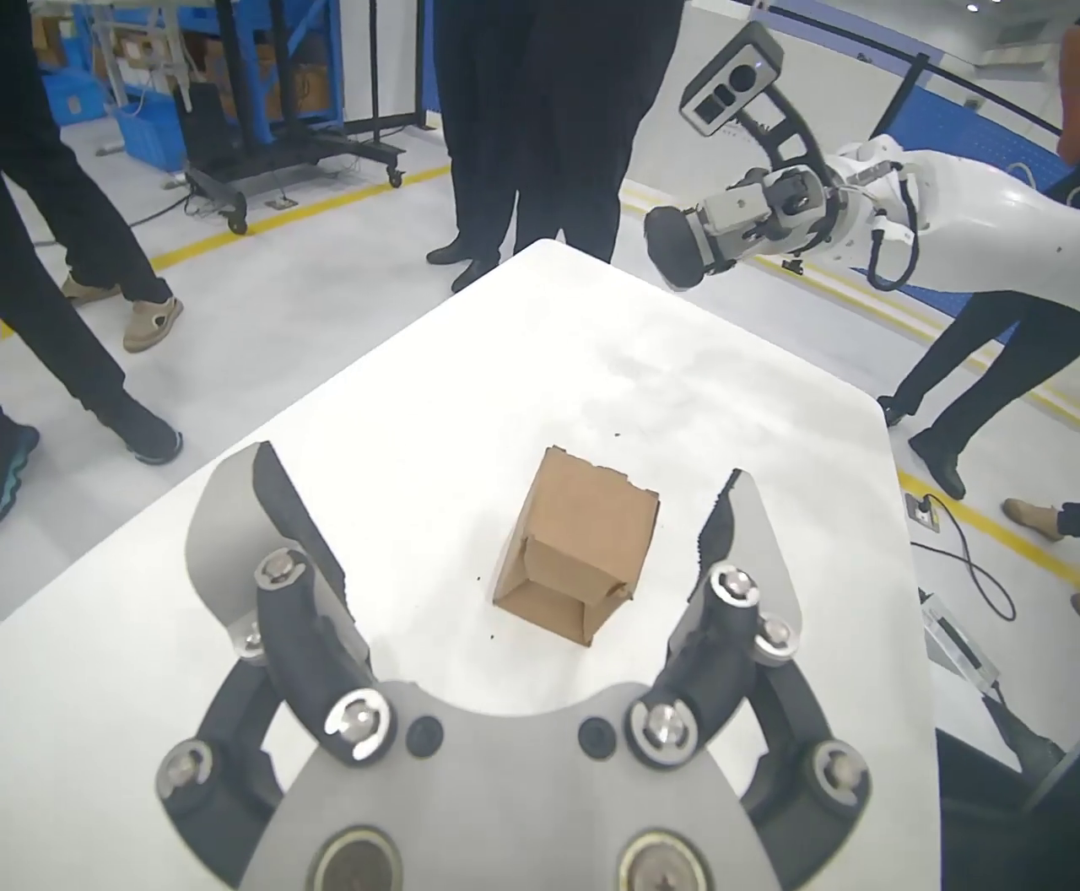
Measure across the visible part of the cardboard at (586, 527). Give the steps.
Actual span ≈ 11.7 cm
Edge pixels: (546, 628), (610, 469)
Span in pixels = sqrt((610 - 546)^2 + (628 - 469)^2) = 171 px
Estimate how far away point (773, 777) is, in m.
0.065
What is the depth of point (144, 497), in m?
0.875
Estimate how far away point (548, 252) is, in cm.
64.9
